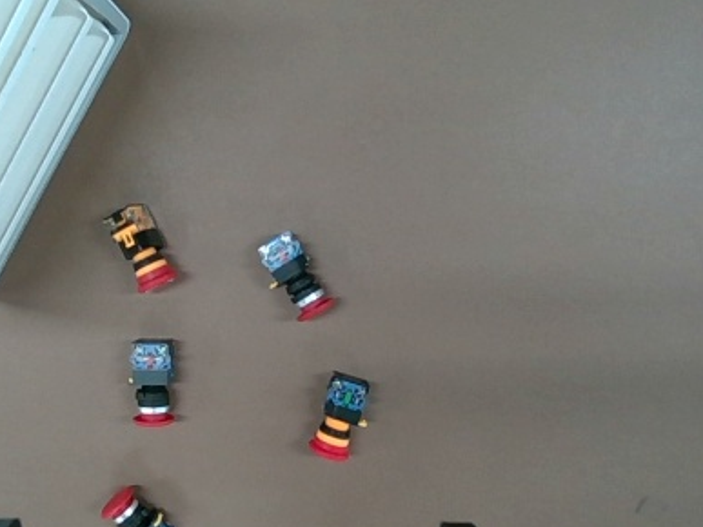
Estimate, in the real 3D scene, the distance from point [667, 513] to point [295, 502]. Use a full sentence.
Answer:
The straight-line distance between point [667, 513] and point [295, 502] is 0.356 m.
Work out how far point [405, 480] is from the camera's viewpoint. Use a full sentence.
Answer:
From the viewpoint of this photo, point [405, 480] is 0.675 m away.
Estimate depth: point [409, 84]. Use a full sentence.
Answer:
The camera sees point [409, 84] at a depth of 0.645 m.
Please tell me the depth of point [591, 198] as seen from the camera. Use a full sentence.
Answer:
The camera is separated from point [591, 198] by 0.665 m.
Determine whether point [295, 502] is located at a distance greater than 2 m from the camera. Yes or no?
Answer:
no
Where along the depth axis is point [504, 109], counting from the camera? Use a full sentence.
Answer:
In this image, the depth of point [504, 109] is roughly 0.652 m.
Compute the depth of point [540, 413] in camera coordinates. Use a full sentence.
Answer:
Point [540, 413] has a depth from the camera of 0.679 m.
